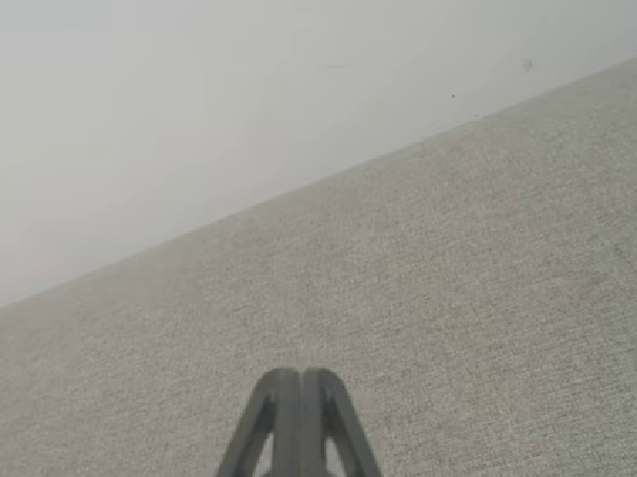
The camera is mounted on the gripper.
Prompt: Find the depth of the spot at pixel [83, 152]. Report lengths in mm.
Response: Roughly 608mm.

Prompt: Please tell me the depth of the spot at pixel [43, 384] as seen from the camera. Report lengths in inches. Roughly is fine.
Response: Roughly 14in.

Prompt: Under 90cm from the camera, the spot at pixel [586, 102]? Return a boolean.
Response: True

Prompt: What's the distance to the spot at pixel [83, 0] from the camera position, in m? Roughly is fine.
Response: Roughly 0.55m.

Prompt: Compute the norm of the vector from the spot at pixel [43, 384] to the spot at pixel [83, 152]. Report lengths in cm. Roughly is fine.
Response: Roughly 30cm.

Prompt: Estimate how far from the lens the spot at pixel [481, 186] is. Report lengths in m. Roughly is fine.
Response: Roughly 0.35m.

